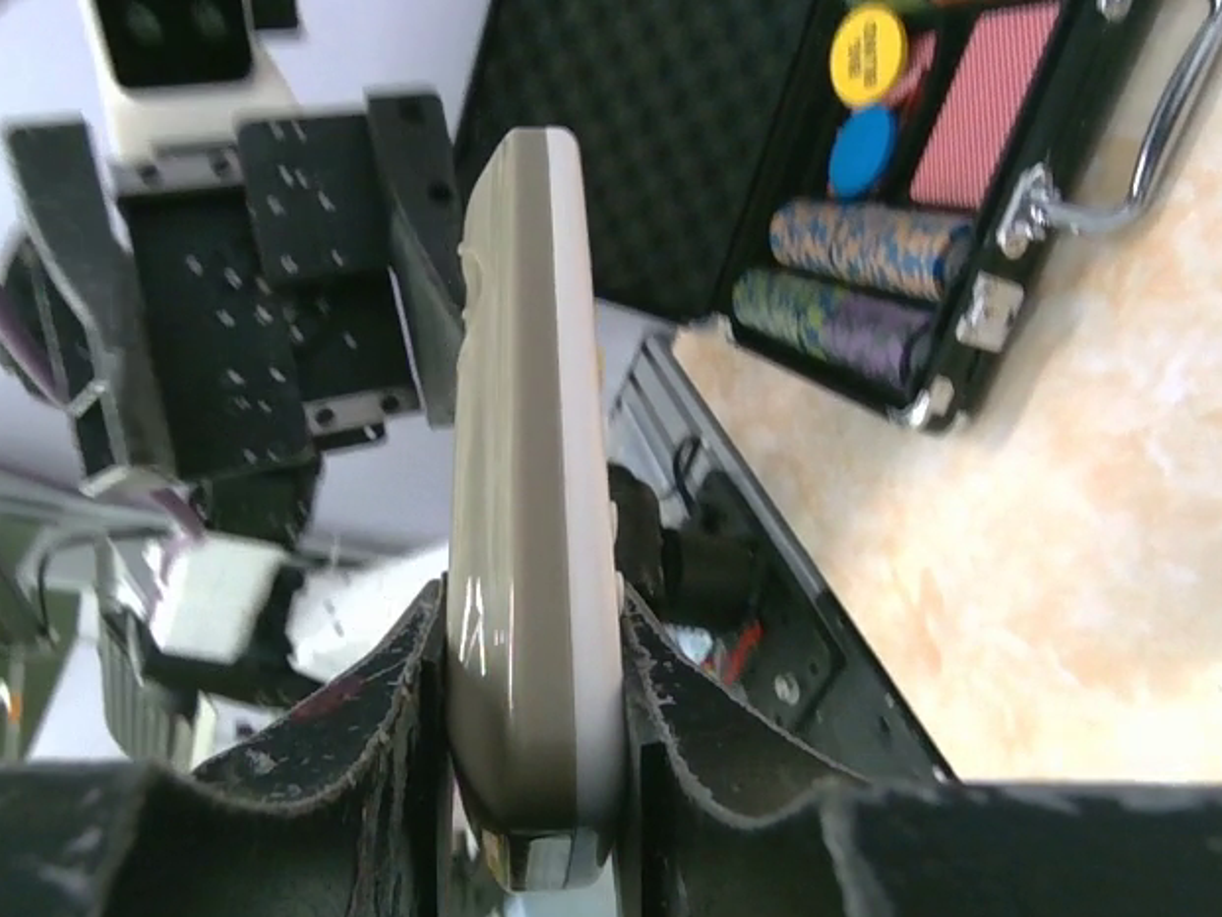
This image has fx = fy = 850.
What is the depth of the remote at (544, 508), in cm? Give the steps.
True size: about 2.3 cm
Opposite edges: (454, 512), (611, 506)
Size in the image = sqrt((611 - 454)^2 + (512 - 506)^2) = 157 px
Distance = focal length * true size / size in the image = 850 * 2.3 / 157 = 12.5 cm
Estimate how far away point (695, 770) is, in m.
0.072
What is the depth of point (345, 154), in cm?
25.1
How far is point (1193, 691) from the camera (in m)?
0.287
